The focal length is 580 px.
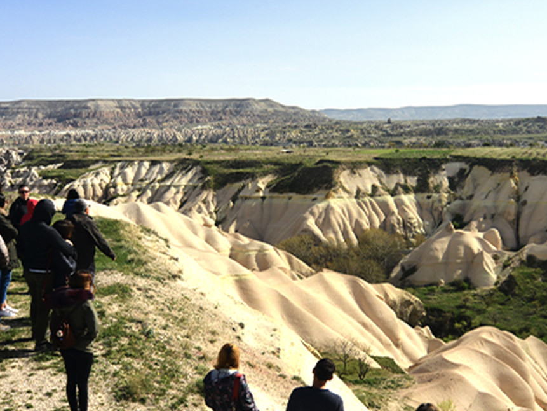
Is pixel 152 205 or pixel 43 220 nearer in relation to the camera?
pixel 43 220

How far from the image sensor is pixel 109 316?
45.1 feet

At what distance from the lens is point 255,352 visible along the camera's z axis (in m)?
15.1

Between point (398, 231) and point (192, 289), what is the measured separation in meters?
62.9

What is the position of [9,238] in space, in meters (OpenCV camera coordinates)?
(-5.52, 0.74, 12.54)

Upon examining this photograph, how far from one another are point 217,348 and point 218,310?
11.4ft

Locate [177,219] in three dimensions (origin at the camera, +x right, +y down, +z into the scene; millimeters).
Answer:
(-7966, 1371, 49428)

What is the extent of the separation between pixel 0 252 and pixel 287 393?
6695 millimetres

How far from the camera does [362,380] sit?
24931 millimetres

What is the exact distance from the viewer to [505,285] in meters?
58.2

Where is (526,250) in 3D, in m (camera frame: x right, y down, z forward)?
(29.08, 5.32, 63.55)

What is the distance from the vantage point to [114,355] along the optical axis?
11.9m

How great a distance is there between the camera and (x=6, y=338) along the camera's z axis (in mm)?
12089

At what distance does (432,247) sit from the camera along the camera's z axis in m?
63.2

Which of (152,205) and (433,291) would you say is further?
(433,291)

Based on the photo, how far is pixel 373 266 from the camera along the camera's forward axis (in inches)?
2552

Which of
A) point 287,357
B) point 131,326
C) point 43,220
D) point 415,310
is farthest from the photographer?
point 415,310

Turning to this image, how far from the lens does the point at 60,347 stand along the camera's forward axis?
317 inches

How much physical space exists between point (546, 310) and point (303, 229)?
30.5m

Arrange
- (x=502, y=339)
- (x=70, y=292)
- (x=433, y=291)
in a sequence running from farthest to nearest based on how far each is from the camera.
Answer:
(x=433, y=291) > (x=502, y=339) > (x=70, y=292)

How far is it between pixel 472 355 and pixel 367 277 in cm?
3214

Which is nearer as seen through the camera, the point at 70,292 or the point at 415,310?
the point at 70,292

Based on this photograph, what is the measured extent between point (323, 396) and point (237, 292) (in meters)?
25.9
